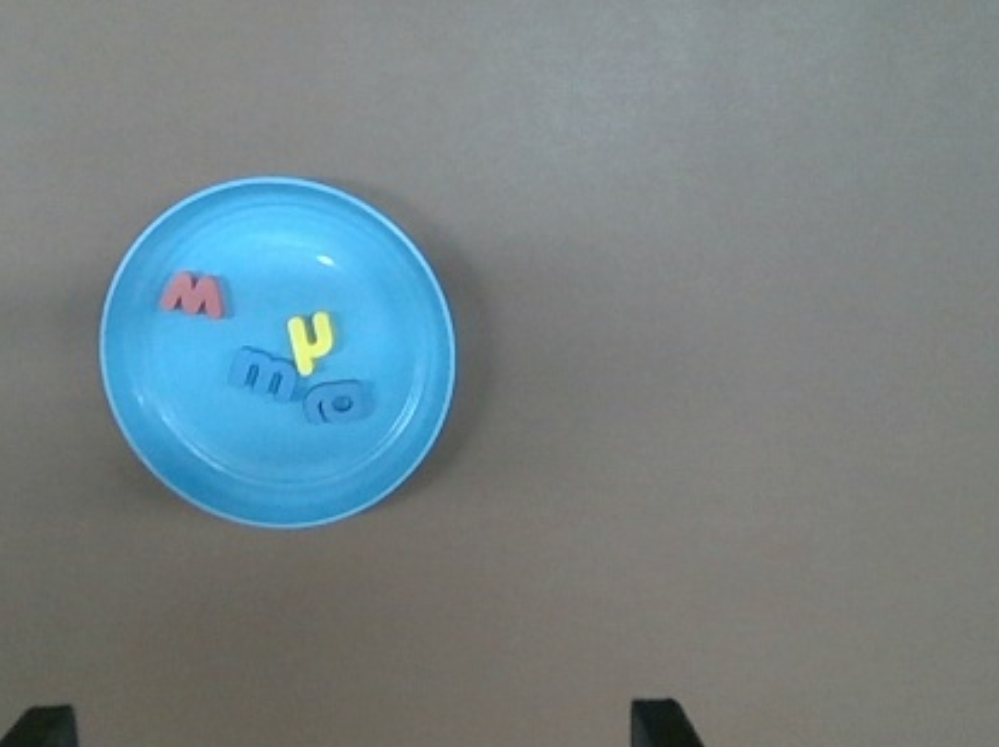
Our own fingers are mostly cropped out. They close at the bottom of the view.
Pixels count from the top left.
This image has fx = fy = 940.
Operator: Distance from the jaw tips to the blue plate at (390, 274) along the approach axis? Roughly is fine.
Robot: Roughly 37 cm.
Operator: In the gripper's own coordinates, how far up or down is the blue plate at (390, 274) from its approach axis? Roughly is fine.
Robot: Up 7 cm.
